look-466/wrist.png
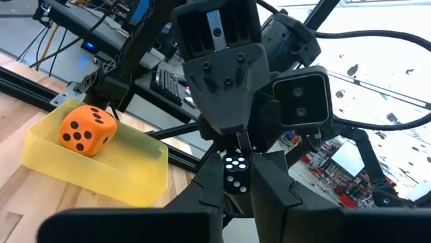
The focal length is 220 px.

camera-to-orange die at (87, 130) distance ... 0.435 m
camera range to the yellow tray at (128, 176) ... 0.400 m
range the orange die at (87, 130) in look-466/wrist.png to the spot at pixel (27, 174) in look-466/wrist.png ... 0.119 m
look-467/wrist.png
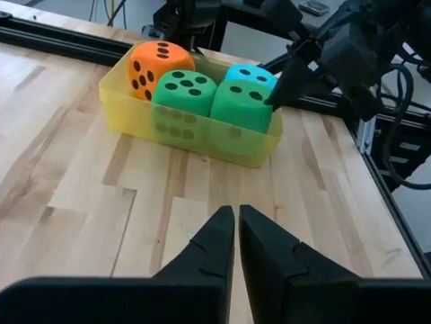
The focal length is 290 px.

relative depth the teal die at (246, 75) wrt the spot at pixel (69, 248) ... 0.176 m
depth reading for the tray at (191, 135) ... 0.401 m
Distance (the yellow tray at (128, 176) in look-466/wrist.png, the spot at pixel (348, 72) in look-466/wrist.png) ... 4.449 m
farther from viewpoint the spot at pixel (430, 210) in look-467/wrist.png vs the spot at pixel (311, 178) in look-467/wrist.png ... The spot at pixel (430, 210) in look-467/wrist.png
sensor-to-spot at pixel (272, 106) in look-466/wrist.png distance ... 0.194 m
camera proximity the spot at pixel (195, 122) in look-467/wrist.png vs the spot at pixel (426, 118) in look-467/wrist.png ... The spot at pixel (195, 122) in look-467/wrist.png
